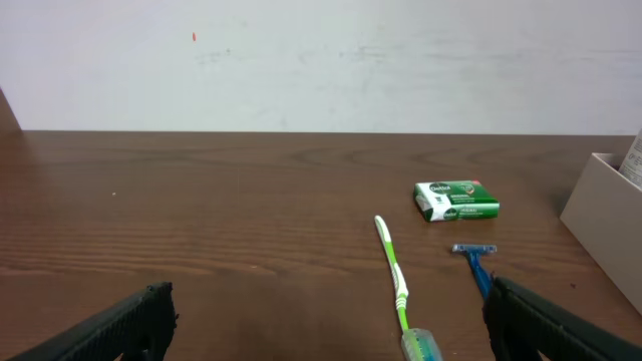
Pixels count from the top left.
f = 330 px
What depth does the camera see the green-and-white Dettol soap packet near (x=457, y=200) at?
Roughly 0.385 m
